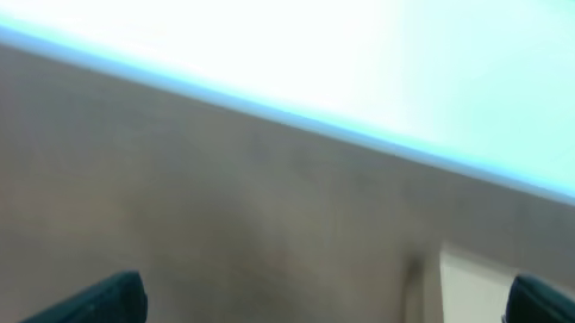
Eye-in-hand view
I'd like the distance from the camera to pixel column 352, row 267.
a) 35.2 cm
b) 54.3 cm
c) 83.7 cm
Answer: b
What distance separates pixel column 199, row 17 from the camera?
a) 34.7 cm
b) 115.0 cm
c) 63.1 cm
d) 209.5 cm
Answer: c
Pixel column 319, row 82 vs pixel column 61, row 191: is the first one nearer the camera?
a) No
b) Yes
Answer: a
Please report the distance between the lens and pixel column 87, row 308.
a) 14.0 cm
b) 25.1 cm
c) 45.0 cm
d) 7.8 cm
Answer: d
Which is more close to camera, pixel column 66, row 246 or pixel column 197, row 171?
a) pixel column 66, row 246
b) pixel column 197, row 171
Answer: a
